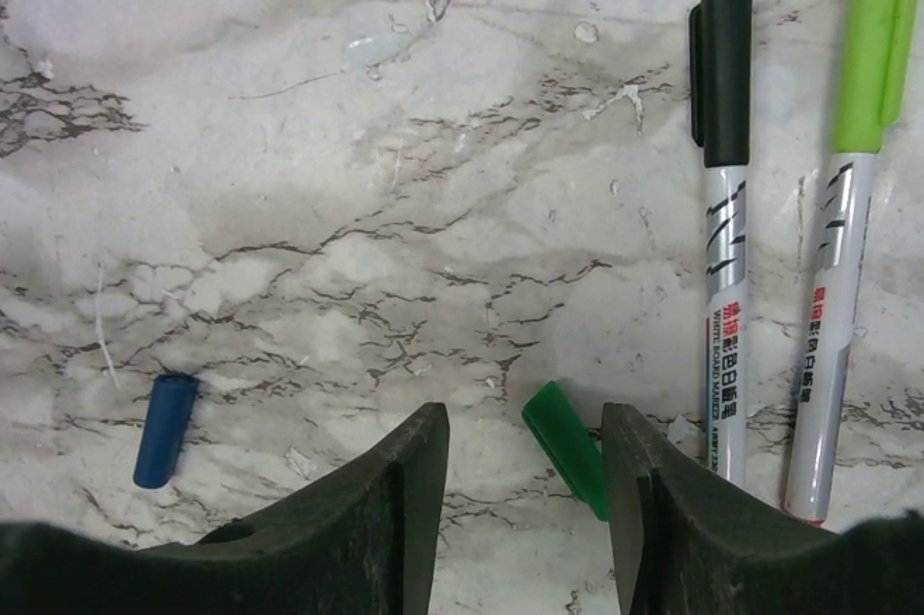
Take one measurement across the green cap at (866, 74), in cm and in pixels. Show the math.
True size ≈ 1.3 cm
Edges: (842, 71), (903, 80)
Apparent size = √((903 − 842)² + (80 − 71)²) = 62 px
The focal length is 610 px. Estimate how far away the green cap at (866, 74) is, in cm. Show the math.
Distance from the camera = focal length × true size ÷ apparent size = 610 × 1.3 ÷ 62 = 12.8 cm
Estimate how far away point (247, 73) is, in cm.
17.7
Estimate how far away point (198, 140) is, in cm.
18.4
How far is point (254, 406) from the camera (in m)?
0.198
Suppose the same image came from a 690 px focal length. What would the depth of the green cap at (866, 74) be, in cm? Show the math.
Distance from the camera = focal length × true size ÷ apparent size = 690 × 1.3 ÷ 62 = 14.5 cm
